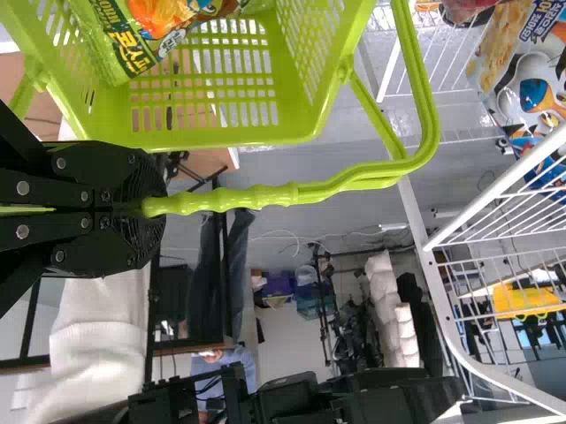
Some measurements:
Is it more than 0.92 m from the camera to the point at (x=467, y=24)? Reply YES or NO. NO
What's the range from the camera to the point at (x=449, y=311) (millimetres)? The point at (x=449, y=311) sits about 455 mm away.
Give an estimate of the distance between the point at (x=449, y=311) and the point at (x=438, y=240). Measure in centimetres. About 9.7 cm.
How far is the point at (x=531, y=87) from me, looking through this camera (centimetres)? Approximately 44.4 cm.
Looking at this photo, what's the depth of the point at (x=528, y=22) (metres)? About 0.414 m.
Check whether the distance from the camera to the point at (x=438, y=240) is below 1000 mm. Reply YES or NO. YES
